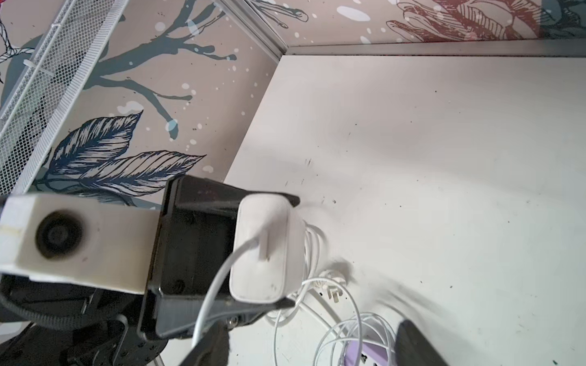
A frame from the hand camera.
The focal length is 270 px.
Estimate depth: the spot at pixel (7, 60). 0.46 metres or so.
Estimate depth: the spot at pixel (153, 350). 0.27 metres or so.
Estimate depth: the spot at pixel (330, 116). 0.51 metres or so.
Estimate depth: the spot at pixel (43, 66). 0.45 metres or so.
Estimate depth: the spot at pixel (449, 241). 0.32 metres or so.
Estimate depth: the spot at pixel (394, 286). 0.35 metres or so.
